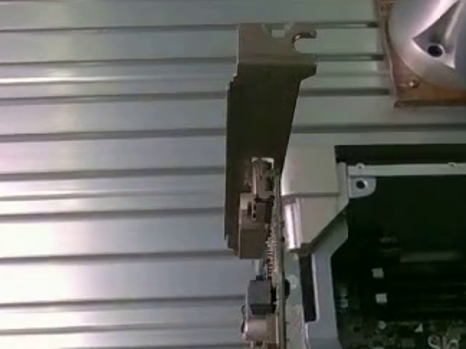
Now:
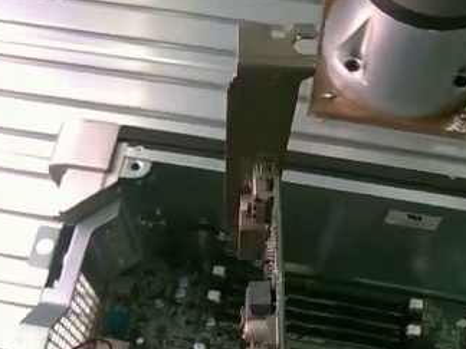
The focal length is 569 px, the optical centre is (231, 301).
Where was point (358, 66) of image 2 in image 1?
[440, 51]
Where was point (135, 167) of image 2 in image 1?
[360, 185]
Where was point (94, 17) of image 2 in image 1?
[152, 44]
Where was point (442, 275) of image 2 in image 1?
out of view
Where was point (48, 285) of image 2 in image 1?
[307, 319]
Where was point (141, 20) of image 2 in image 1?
[201, 39]
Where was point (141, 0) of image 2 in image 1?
[194, 19]
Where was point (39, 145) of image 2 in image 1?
[140, 182]
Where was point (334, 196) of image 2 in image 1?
out of view
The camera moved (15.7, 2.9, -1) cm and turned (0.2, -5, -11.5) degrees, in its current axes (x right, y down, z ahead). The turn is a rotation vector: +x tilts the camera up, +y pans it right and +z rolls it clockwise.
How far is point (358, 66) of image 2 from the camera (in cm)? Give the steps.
Match in image 1: (440, 51)
Lens distortion: small
Without the rotation = (440, 51) rotated by (-0.2, 5, 11.5) degrees = (546, 97)
Parallax in x = 546 - 358 = 188 px
Pixels from centre = 546 - 231 = 315 px
Depth = (focal length * move right - pixels from centre * move ahead) / parallax = (569 * 15.7 - 315 * (-1)) / 188 = (8933.3 - (-315)) / 188 = 9248.3 / 188 = 49.2 cm
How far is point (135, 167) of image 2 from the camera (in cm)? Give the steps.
Match in image 1: (360, 185)
Lens distortion: small
Without the rotation = (360, 185) rotated by (-0.2, 5, 11.5) degrees = (434, 218)
Parallax in x = 434 - 135 = 299 px
Pixels from centre = 434 - 231 = 203 px
Depth = (focal length * move right - pixels from centre * move ahead) / parallax = (569 * 15.7 - 203 * (-1)) / 299 = (8933.3 - (-203)) / 299 = 9136.3 / 299 = 30.6 cm
